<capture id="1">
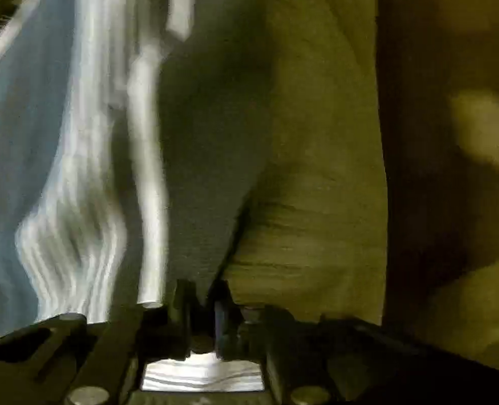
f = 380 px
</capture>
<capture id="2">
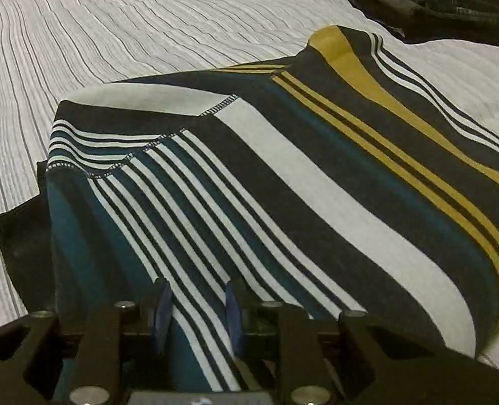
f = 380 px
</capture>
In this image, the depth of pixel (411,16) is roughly 0.509 meters.
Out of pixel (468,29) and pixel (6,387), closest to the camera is pixel (6,387).
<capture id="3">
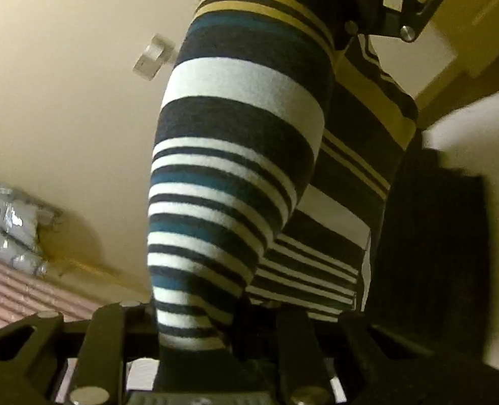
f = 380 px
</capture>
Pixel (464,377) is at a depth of 0.064 meters.
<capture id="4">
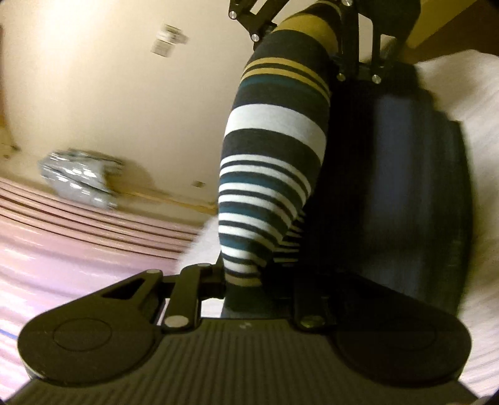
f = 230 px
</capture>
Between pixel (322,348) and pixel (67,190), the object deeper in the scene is pixel (67,190).
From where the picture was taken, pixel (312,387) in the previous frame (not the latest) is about 0.067 meters away.
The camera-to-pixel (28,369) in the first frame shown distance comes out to 0.061 meters.
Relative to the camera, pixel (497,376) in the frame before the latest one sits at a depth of 0.063 meters.
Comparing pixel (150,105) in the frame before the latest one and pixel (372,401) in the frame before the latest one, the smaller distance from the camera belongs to pixel (372,401) in the frame before the latest one.
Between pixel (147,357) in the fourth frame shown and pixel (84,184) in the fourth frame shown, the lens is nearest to pixel (147,357) in the fourth frame shown.
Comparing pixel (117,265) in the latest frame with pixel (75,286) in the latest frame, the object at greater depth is pixel (117,265) in the latest frame.
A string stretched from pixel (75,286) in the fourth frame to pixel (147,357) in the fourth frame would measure 1.748 meters.
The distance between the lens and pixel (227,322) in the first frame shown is 0.106 meters.
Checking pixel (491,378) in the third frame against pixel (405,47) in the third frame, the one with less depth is pixel (491,378) in the third frame.
